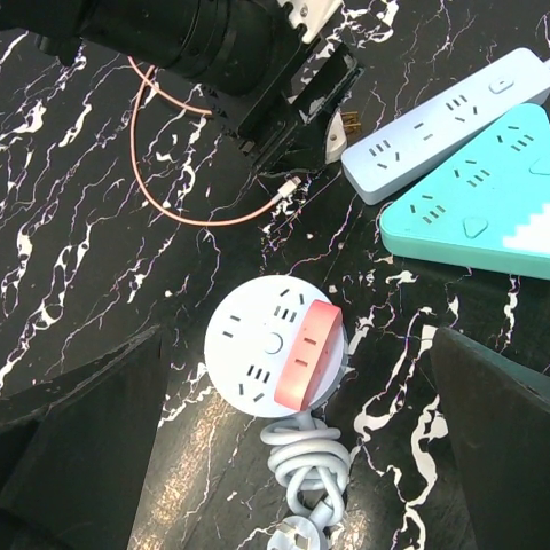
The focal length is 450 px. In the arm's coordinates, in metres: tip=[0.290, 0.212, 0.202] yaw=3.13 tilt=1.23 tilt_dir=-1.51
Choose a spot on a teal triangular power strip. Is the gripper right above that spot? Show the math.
Teal triangular power strip: at (485, 201)
Where the gripper would land: (351, 395)
Offset right in the picture ~ 0.101 m
Offset up in the picture ~ 0.124 m
Picture right, in the arm's axes = (cos(yaw), sin(yaw)) = (cos(3.13), sin(3.13)) = (-1.000, 0.012)
Picture up, in the arm's axes = (-sin(yaw), cos(yaw)) = (-0.012, -1.000)
Move = offset right * picture right + offset up * picture up = 0.101 * (-1.000, 0.012) + 0.124 * (-0.012, -1.000) = (-0.102, -0.123) m
Target = tip + move = (0.290, 0.212) + (-0.102, -0.123) = (0.188, 0.089) m
Distance to move = sqrt((-0.102)**2 + (-0.123)**2) = 0.160 m
Lined up (within 0.02 m)? 0.160 >= 0.02, so no
